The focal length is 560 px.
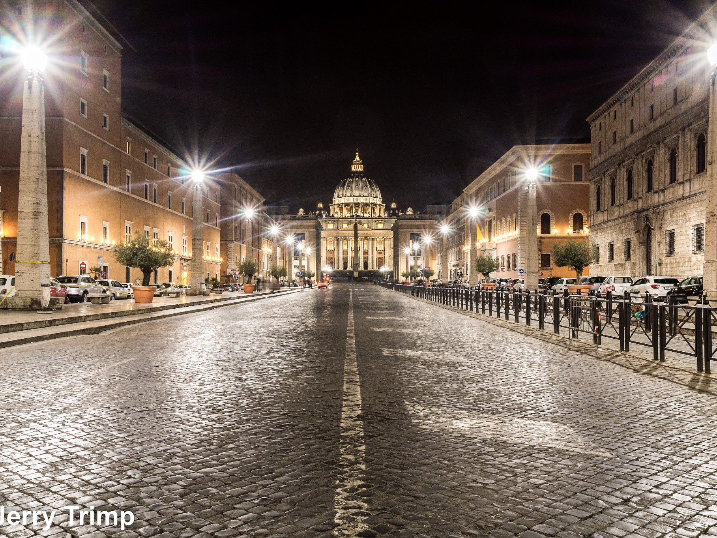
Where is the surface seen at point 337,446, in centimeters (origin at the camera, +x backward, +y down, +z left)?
(-448, 142, 17)

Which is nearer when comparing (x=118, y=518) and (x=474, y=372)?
(x=118, y=518)

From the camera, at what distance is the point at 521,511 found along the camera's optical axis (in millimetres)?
3303

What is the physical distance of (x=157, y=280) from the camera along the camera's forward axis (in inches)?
2121

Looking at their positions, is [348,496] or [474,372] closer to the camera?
[348,496]

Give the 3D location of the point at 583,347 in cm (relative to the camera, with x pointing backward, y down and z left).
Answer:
(-1200, 167, -481)

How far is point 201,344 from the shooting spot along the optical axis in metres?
12.1

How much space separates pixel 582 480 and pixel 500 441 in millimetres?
962

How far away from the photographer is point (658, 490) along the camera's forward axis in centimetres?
367

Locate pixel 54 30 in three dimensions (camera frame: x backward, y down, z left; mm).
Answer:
(-37530, -16053, 20434)

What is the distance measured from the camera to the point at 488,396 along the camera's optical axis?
21.8 feet

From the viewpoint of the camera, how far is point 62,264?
121 feet

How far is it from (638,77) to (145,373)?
151 ft

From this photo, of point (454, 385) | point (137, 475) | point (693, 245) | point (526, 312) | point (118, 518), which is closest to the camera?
point (118, 518)

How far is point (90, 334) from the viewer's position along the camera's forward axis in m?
14.3

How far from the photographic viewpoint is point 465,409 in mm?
5935

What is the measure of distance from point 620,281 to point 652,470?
3317 centimetres

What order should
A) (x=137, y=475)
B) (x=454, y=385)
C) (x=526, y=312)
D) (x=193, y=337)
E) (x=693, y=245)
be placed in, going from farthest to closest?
(x=693, y=245) → (x=526, y=312) → (x=193, y=337) → (x=454, y=385) → (x=137, y=475)

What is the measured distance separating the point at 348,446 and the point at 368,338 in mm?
8643

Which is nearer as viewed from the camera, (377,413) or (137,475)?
(137,475)

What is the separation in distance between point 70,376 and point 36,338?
5861 mm

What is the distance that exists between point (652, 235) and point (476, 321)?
2716 cm

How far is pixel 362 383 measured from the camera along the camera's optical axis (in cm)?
734
